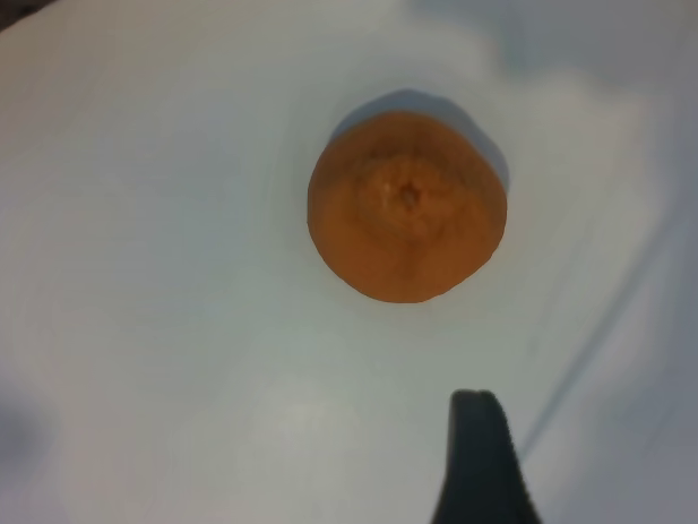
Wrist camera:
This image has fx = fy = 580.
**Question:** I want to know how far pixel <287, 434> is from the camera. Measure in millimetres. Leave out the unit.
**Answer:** 341

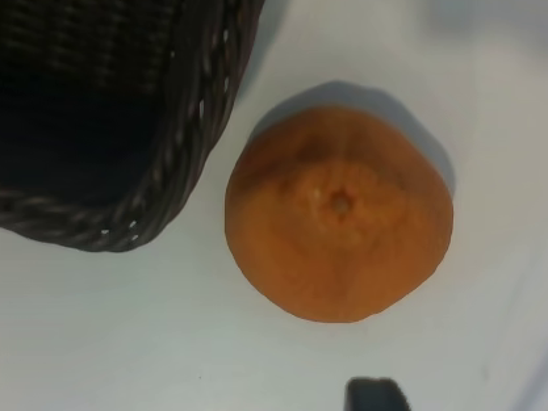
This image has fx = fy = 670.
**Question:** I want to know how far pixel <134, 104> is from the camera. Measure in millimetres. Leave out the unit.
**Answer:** 326

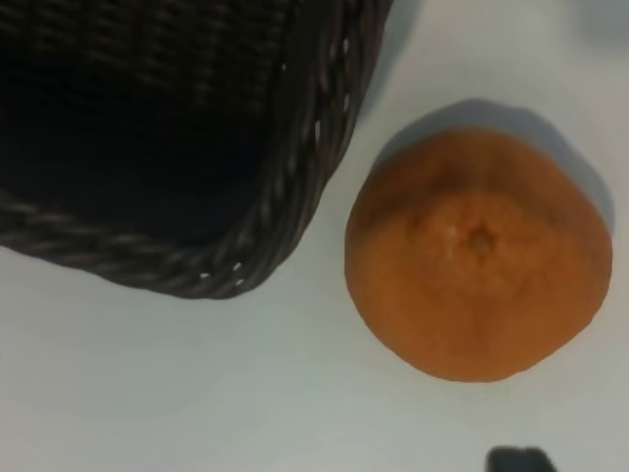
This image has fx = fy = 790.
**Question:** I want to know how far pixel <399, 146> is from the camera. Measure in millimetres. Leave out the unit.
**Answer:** 324

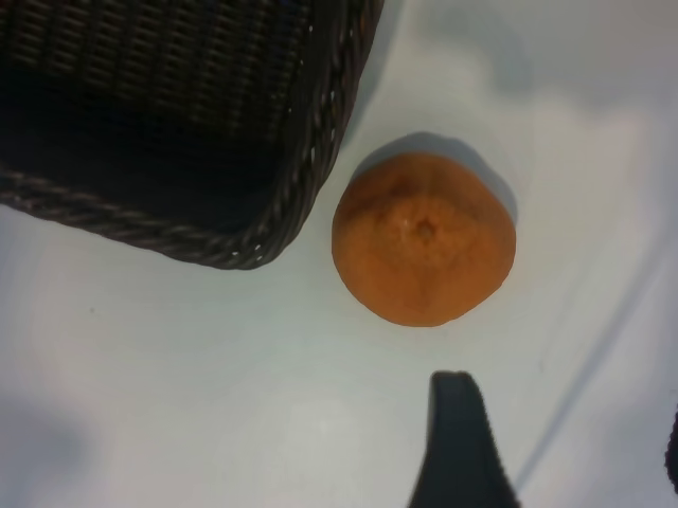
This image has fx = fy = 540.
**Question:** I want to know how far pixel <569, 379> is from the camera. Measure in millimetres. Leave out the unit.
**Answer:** 324

